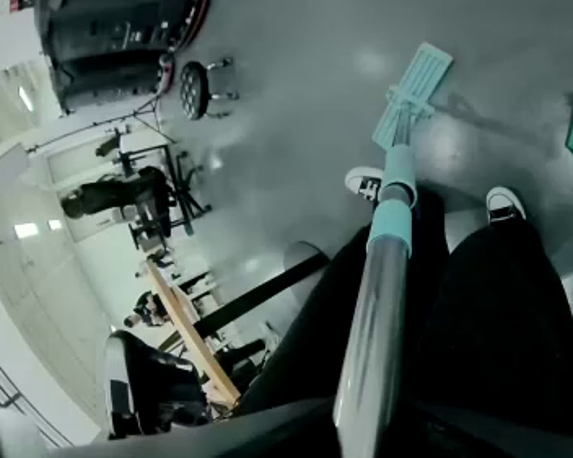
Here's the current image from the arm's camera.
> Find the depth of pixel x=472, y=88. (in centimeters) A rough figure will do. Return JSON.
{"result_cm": 52}
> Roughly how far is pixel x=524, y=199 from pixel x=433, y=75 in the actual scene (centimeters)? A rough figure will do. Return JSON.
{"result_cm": 45}
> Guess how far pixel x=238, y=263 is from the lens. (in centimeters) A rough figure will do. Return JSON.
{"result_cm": 238}
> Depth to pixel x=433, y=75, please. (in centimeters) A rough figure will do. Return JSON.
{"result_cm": 59}
